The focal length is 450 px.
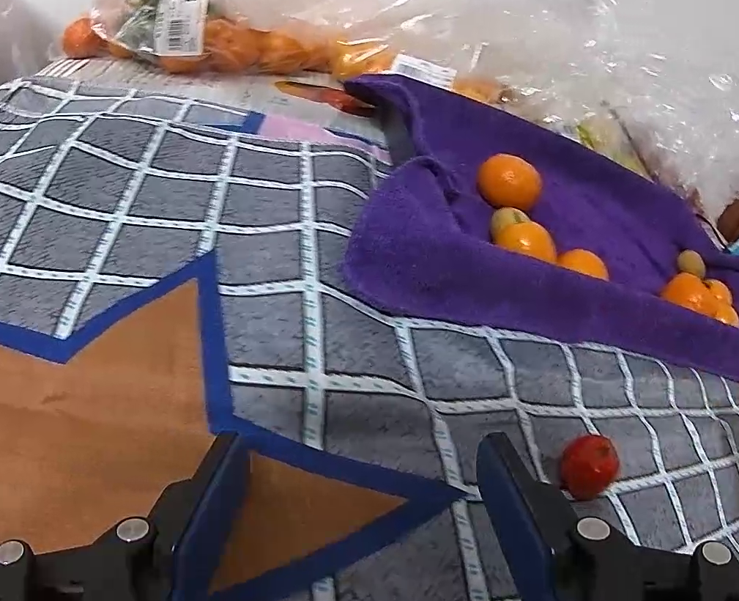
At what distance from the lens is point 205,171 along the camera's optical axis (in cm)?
21.1

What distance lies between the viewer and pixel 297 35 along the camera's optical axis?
35.2 centimetres

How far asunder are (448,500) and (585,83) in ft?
1.443

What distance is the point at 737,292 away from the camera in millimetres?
301

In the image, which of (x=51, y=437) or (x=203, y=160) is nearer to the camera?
(x=51, y=437)

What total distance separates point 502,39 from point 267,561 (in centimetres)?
45.0

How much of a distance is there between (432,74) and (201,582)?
15.45 inches

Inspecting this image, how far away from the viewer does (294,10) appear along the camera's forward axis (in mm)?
366

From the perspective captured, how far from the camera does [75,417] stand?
0.352ft

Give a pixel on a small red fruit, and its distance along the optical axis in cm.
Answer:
(590, 467), 14.2 cm

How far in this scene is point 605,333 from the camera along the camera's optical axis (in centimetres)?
20.8

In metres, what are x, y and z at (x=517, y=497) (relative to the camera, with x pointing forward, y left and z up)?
(0.084, -0.031, -0.041)

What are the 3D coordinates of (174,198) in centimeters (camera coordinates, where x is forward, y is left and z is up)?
(18.9, 8.9, 4.7)

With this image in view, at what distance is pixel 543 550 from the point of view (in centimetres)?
6.8

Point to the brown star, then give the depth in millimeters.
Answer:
[80, 403], 111 millimeters

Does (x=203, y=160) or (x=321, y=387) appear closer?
(x=321, y=387)

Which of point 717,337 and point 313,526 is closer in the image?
point 313,526

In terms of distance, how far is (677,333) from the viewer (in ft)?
0.715
